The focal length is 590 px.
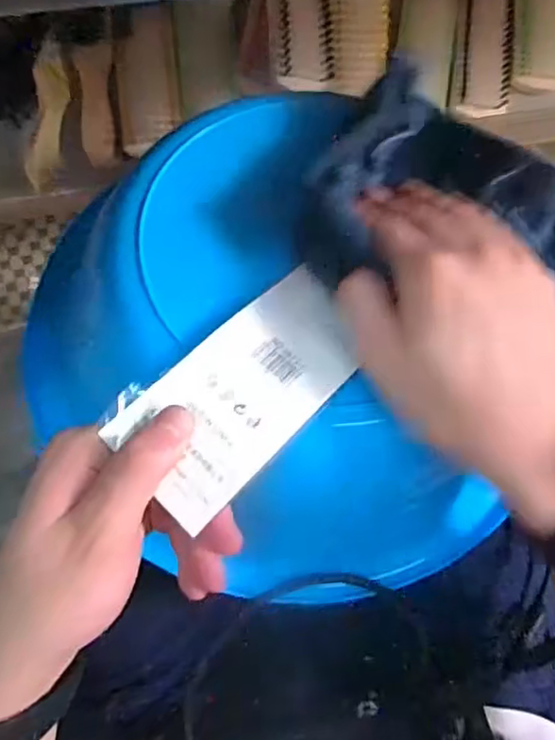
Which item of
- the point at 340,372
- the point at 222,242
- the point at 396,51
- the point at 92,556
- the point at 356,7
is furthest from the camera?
the point at 396,51

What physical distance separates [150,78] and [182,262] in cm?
28.3

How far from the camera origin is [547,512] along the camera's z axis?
24.4 centimetres

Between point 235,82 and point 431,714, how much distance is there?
0.496 metres

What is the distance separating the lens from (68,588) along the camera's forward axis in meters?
0.248

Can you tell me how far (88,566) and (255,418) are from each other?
0.276ft

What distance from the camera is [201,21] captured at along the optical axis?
48.8 cm

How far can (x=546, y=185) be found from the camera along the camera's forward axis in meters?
0.290

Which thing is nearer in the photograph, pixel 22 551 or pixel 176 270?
pixel 22 551

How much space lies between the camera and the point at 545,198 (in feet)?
0.960

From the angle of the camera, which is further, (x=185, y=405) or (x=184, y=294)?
(x=184, y=294)

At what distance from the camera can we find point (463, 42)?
500 millimetres

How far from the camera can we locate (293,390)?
276 mm

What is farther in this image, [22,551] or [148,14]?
[148,14]

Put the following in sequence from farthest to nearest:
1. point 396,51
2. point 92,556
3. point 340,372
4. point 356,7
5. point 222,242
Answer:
point 396,51, point 356,7, point 222,242, point 340,372, point 92,556

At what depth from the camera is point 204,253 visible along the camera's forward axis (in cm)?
31.2

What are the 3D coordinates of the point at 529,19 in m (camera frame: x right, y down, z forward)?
(0.239, -0.334, 0.501)

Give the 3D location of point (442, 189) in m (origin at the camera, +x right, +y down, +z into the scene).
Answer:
(0.092, -0.101, 0.310)

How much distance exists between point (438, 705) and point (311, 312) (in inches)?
10.45

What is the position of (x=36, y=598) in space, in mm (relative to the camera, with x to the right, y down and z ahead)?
(-88, 83, 248)

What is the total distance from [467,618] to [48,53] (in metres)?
0.530

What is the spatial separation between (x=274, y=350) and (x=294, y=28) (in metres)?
0.323

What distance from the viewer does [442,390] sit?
0.815 ft
